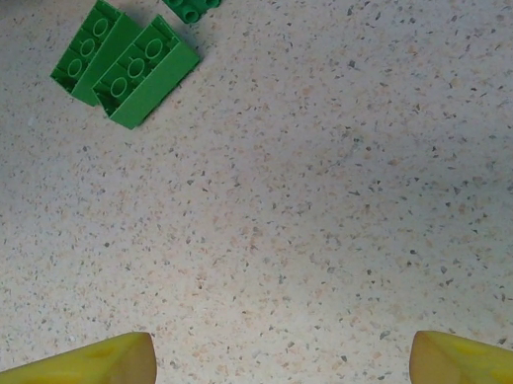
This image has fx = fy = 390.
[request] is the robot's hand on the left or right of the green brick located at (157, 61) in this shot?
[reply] right
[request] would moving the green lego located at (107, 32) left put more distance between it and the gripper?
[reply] yes
